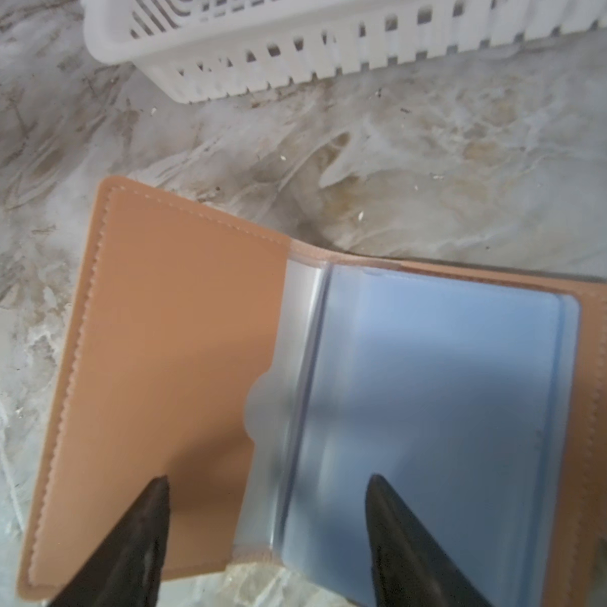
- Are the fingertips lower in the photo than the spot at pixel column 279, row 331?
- Yes.
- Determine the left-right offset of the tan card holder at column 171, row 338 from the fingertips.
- Left 1.1 inches.
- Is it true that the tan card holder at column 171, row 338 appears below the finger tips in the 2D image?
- No.
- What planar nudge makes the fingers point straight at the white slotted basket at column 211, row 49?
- Left 0.8 inches, up 4.2 inches.
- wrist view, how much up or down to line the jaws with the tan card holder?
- Up 1.5 inches.
